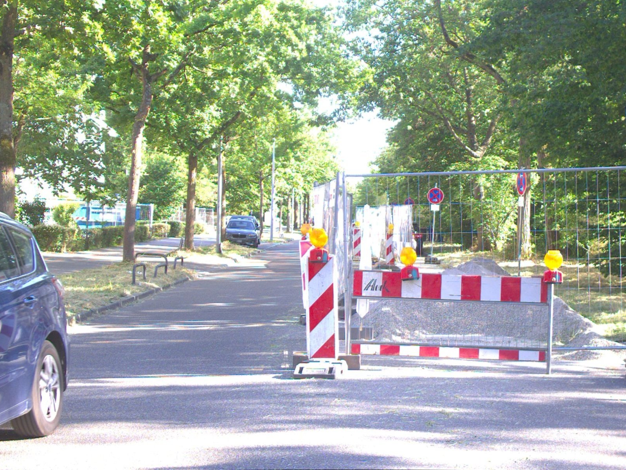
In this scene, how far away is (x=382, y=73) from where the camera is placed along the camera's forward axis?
48271 millimetres

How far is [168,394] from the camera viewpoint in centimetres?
1217

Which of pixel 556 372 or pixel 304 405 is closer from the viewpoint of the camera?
pixel 304 405

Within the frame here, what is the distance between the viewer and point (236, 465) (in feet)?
27.3

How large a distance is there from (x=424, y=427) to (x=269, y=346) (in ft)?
22.3

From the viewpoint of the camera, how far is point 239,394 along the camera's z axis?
12.0 metres

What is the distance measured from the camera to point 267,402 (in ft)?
37.0

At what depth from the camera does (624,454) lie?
29.3 feet

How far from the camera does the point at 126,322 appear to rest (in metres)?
20.7

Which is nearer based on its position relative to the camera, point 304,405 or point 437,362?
point 304,405

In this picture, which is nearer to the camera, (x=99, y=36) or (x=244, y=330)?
(x=244, y=330)

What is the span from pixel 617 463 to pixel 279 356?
7.12 meters

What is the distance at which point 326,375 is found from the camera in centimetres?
1282

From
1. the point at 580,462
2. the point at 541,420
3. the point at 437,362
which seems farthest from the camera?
the point at 437,362

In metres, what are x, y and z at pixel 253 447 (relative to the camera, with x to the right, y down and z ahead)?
(-0.40, 1.41, 9.02)

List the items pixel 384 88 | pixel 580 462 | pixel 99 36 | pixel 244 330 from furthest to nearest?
pixel 384 88, pixel 99 36, pixel 244 330, pixel 580 462

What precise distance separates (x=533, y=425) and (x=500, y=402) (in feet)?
3.92

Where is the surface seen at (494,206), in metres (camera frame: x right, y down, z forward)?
(7.06, -1.12, 51.97)

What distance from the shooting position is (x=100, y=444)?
368 inches

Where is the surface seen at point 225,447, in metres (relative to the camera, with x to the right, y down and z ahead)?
(-0.59, 1.43, 9.07)

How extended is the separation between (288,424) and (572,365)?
17.9 feet

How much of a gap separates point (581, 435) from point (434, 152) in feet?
195

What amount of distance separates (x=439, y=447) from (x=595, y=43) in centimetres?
1660
